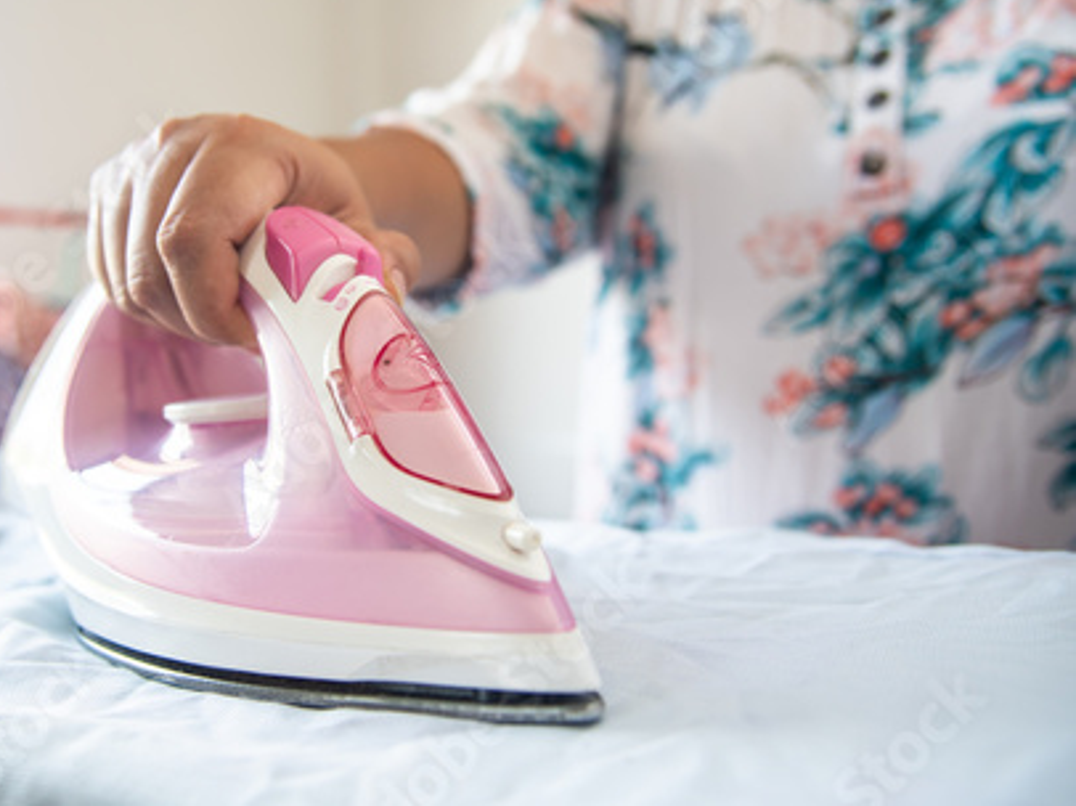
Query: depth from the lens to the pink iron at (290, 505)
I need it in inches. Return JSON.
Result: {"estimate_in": 22.1}
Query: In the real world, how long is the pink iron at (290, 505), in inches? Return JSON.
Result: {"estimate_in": 10.4}
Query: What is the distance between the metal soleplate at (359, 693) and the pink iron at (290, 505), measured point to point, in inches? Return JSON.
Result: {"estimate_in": 3.3}
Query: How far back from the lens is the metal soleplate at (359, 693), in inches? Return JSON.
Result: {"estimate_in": 20.6}
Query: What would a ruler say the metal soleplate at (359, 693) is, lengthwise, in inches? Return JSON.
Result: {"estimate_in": 7.6}
